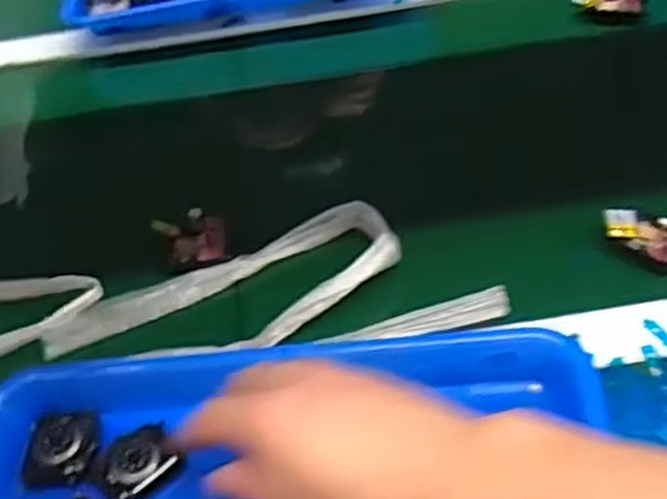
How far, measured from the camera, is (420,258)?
53.1 centimetres

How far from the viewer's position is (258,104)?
1.02 metres

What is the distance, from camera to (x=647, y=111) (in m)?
1.59

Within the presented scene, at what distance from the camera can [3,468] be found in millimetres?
436

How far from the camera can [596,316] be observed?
0.47 metres

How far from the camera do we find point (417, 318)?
18.84 inches

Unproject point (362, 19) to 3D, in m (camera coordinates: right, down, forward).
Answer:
(0.030, -0.215, 0.772)

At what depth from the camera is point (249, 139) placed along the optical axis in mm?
1060

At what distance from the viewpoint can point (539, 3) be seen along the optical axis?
724 millimetres

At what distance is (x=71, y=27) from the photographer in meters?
0.74
